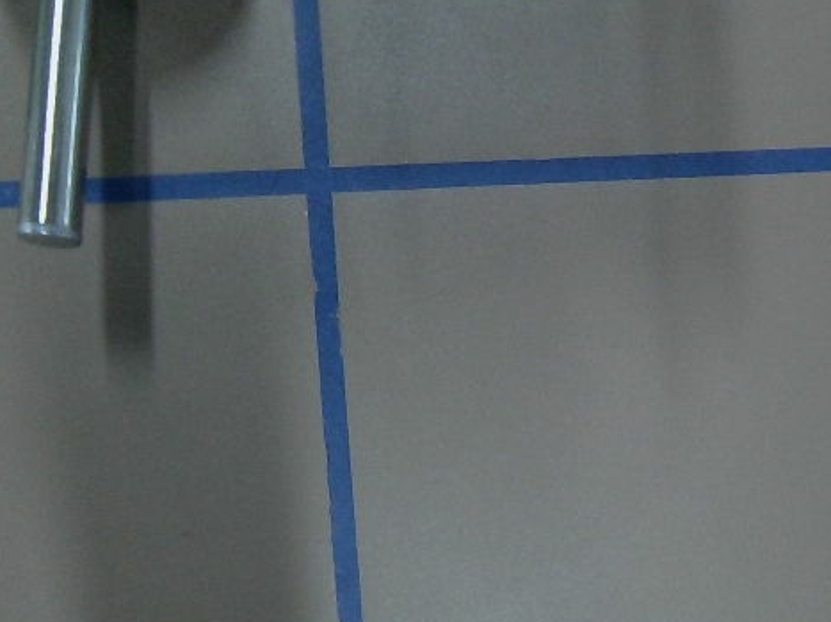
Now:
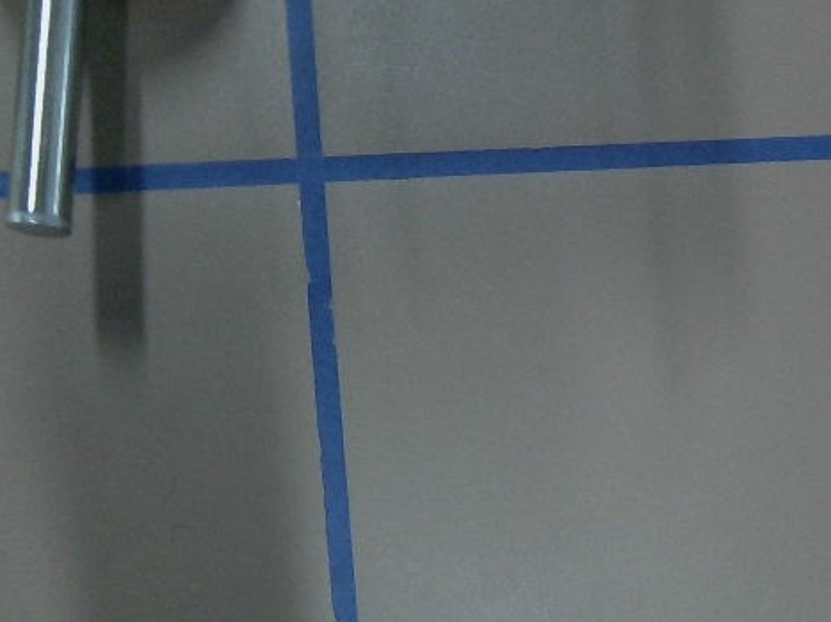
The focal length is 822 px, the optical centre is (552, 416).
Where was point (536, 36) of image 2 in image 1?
[542, 48]
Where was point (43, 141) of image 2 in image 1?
[54, 152]
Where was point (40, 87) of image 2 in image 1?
[51, 99]
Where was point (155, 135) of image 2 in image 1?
[164, 146]
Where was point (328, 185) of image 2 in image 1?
[335, 196]
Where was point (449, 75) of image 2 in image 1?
[455, 87]
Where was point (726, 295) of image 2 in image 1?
[730, 306]
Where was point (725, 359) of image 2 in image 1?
[728, 369]
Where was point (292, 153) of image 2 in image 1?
[300, 164]
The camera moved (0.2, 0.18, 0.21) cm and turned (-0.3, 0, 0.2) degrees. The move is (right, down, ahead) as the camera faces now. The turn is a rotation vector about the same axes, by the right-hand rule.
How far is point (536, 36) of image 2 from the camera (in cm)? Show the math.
In image 1: (542, 48)
Lens distortion: small
With the camera's turn undone = (542, 48) rotated by (0.3, 0, -0.2) degrees = (541, 43)
Disparity in y = 43 - 36 = 7 px, too small to triangulate
Estimated depth ≈ 32.7 cm
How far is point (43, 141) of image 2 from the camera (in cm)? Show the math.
In image 1: (54, 152)
Lens distortion: small
With the camera's turn undone = (54, 152) rotated by (0.3, 0, -0.2) degrees = (52, 149)
Disparity in x = 52 - 43 = 9 px, too small to triangulate
Estimated depth ≈ 26.3 cm
